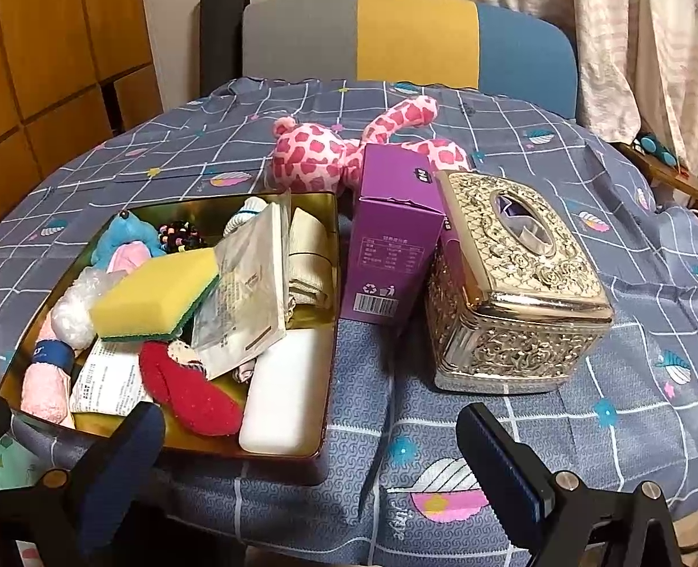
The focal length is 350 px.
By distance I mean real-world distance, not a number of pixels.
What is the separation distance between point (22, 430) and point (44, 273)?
229 mm

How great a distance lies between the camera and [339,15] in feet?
2.811

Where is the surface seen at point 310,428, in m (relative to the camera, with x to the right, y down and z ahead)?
(-0.023, 0.090, 0.204)

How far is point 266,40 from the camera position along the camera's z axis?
0.918 meters

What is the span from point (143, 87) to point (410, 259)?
145.3 cm

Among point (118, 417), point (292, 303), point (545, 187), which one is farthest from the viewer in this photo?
point (545, 187)

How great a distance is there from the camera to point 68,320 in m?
0.212

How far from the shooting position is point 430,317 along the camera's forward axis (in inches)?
10.26

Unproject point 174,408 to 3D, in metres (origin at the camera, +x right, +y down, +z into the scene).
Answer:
(-0.108, 0.078, 0.191)

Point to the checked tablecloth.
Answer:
(656, 312)

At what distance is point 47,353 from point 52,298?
7.6 centimetres

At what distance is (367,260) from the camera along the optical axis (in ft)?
0.836

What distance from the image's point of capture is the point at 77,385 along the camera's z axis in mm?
207

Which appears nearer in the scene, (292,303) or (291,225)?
(292,303)

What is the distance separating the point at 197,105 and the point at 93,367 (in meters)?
0.901

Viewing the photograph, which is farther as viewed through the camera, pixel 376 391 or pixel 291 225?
pixel 291 225

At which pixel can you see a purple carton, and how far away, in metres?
(390, 238), 0.240 metres

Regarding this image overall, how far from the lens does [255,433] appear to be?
0.203 meters

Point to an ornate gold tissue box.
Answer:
[513,284]

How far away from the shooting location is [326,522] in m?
0.198
